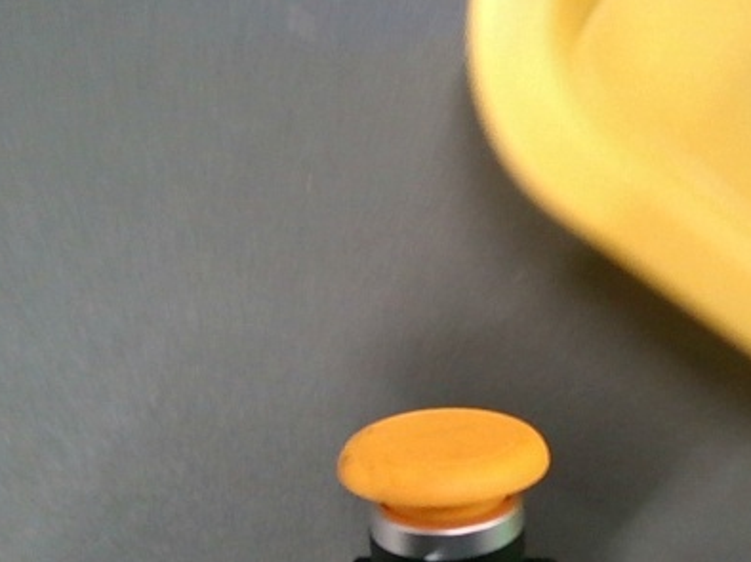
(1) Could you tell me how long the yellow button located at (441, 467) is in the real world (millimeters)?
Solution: Measured along its longest side, the yellow button located at (441, 467) is about 39 mm.
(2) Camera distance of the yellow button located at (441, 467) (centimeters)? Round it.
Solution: Looking through the camera, the yellow button located at (441, 467) is about 13 cm away.
